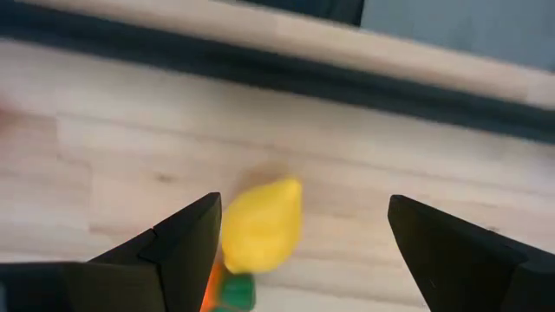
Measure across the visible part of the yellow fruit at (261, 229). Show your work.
Actual size ~ 5.0 cm
Endpoints: (261, 185), (261, 272)
Size in pixels = 272 - 185 = 87 px
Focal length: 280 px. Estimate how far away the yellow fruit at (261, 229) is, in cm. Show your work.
Depth = focal length * actual size / size in pixels = 280 * 5.0 / 87 = 16.1 cm
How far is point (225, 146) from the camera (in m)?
0.172
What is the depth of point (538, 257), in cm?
6.2
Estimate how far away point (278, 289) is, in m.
0.198
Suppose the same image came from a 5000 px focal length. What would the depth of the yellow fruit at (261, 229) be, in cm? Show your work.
Depth = focal length * actual size / size in pixels = 5000 * 5.0 / 87 = 287.4 cm
